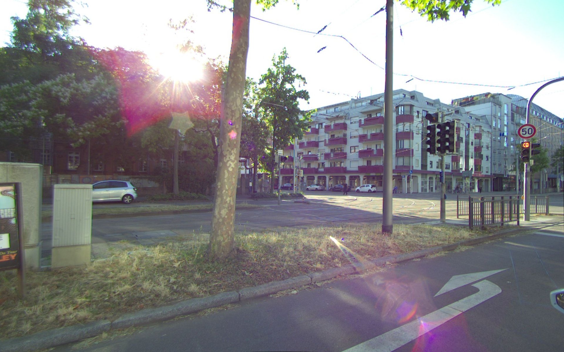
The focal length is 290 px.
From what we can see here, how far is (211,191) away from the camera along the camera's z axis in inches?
182

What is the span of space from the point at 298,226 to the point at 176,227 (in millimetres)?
3898

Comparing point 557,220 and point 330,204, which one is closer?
point 557,220

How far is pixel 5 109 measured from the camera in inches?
739

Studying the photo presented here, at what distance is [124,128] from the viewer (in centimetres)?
2845

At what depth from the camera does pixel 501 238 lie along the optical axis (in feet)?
24.8

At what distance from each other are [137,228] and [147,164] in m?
37.2

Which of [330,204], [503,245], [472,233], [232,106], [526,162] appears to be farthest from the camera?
[526,162]

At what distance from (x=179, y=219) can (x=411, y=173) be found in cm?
4911

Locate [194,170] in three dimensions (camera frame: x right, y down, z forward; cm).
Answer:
(-849, -69, 2740)

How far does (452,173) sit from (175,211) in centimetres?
6081

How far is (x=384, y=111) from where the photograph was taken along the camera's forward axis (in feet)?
23.6

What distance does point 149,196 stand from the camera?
70.7 ft

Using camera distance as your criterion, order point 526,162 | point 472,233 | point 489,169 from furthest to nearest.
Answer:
point 489,169 > point 526,162 > point 472,233

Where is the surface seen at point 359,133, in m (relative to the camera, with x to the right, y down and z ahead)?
(13.94, -7.92, 53.22)

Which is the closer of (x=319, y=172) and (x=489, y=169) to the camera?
(x=319, y=172)

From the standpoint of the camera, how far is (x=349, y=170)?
187 ft

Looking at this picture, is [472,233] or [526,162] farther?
[526,162]

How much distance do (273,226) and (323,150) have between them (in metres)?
54.1

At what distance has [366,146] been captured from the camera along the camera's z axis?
54.5 metres

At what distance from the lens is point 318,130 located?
62657 millimetres

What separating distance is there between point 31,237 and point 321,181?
61.5 metres

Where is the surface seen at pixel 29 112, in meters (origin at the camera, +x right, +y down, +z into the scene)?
(-16.29, -4.04, 18.48)
